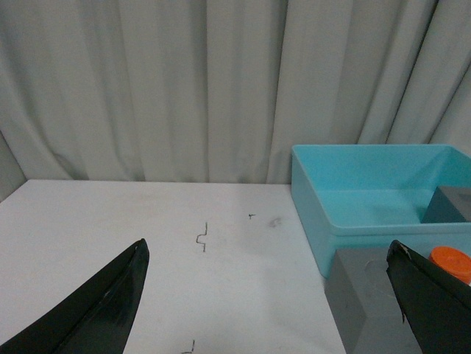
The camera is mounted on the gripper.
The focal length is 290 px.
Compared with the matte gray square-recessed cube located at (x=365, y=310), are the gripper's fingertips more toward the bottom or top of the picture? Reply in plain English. The gripper's fingertips are closer to the top edge than the matte gray square-recessed cube located at (x=365, y=310).
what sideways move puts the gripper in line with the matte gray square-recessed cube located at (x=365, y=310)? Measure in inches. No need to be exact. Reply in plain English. 5 in to the right or so.
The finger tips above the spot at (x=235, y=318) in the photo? Yes.
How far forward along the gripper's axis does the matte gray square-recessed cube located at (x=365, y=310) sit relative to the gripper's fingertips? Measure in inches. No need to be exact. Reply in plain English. Around 4 in forward.
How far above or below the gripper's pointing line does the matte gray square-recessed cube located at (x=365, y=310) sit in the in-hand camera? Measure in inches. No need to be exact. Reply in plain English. You need 7 in down.
